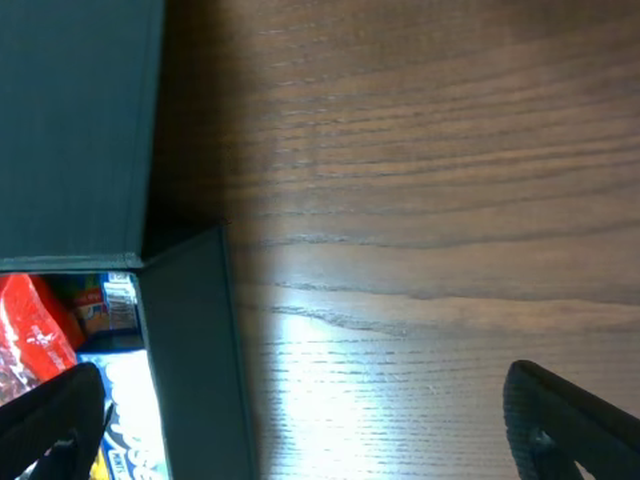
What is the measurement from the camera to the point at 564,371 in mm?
215

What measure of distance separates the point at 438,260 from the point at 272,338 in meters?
0.10

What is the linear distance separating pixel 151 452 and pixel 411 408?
131 millimetres

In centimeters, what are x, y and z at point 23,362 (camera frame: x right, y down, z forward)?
(-13.1, 5.4, 18.4)

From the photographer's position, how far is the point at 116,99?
0.518 ft

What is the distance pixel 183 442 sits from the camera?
0.18 meters

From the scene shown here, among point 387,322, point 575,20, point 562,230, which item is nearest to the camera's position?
point 575,20

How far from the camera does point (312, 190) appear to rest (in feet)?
0.69

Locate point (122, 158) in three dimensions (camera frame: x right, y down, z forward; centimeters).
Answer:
(-7.1, -3.0, 15.2)

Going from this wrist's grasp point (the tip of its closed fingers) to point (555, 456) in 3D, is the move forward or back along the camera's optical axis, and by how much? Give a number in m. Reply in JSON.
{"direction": "back", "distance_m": 0.018}

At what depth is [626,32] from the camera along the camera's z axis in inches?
7.00

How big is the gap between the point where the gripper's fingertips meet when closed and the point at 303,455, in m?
0.18

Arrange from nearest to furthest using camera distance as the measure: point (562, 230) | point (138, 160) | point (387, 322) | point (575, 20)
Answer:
point (138, 160) → point (575, 20) → point (562, 230) → point (387, 322)

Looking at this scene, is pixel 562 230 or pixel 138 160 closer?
pixel 138 160

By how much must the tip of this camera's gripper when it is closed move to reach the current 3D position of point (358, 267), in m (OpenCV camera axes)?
(0.024, -0.021, 0.122)

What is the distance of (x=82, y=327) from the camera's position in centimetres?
19.1

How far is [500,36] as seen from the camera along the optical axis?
0.604 feet

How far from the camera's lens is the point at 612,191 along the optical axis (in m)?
0.19

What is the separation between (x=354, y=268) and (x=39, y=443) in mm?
161

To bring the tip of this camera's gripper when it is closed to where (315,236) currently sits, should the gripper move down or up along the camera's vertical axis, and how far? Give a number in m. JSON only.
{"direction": "up", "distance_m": 0.036}

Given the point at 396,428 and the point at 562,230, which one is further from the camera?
the point at 396,428

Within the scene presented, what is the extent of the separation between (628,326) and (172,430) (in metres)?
0.21

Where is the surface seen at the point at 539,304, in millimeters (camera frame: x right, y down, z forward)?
(103, 30, 209)

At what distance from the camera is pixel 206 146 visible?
213 millimetres

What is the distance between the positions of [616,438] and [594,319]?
16.8 cm

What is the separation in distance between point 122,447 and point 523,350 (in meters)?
0.19

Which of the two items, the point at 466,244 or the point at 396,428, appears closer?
the point at 466,244
